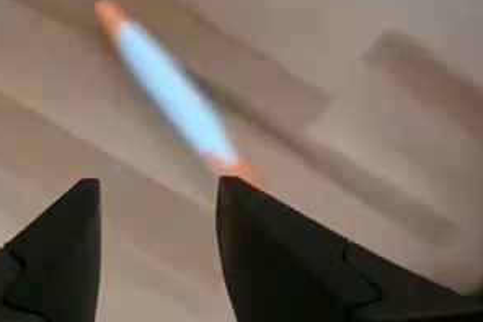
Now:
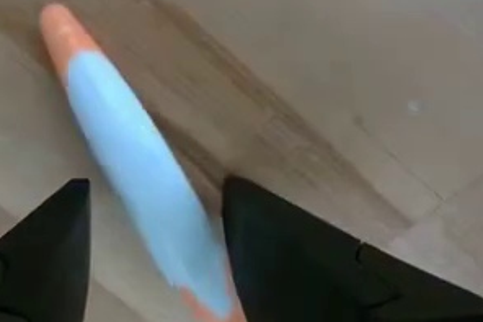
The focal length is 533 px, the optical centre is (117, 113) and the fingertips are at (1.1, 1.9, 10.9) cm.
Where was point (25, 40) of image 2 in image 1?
[90, 31]
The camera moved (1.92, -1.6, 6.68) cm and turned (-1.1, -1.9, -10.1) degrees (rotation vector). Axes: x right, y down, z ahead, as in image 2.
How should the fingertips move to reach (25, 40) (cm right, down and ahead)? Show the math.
In image 1: (90, 31)
Lens distortion: small
With the camera's turn undone = (90, 31) rotated by (1.1, 1.9, 10.1) degrees = (123, 19)
Shift in x = 123 - 25 = 98 px
Pixels from centre = 123 - 117 = 6 px
Depth = (focal length * move right - pixels from centre * move ahead) / shift = (533 * 1.92 - 6 * 6.68) / 98 = (1023.36 - 40.08) / 98 = 983.28 / 98 = 10.0 cm
Right of the camera = (x - centre x) * depth / focal length = (25 - 117) * 10.0 / 533 = -1.7 cm
Down from the camera = (y - centre y) * depth / focal length = (40 - 113) * 10.0 / 533 = -1.4 cm
From the fingertips = (right, down, depth) - fingertips = (-1.7, -1.4, 10.0) - (1.1, 1.9, 10.9) = (-2.8, -3.3, -0.9) cm
Is that point where the fingertips would close? no
